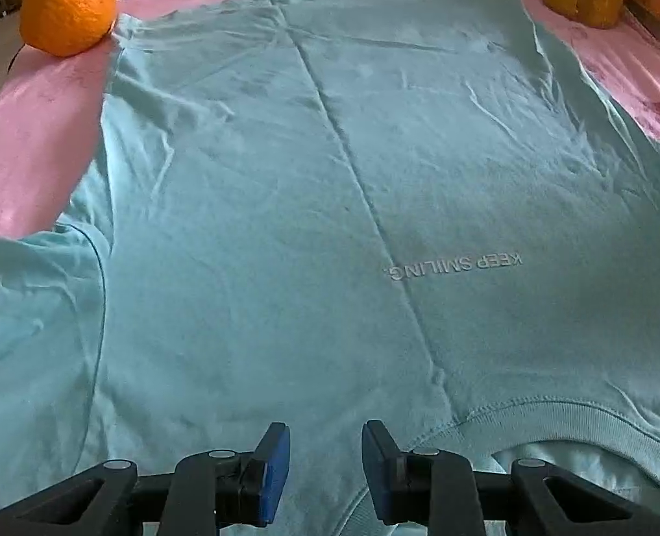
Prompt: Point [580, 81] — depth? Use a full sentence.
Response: Relative to the camera, point [580, 81] sits at a depth of 30.6 centimeters.

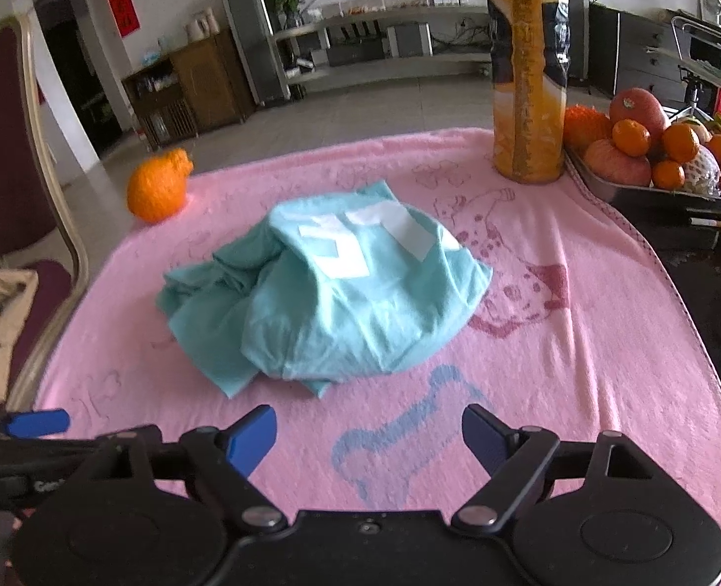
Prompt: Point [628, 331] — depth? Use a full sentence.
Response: Relative to the camera, point [628, 331] sits at a depth of 23.1 centimeters.

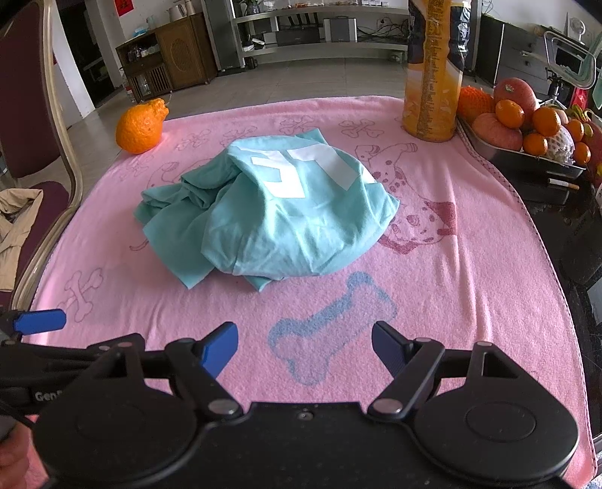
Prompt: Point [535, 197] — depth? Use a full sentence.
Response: Relative to the camera, point [535, 197] sits at a depth of 28.6 centimeters.

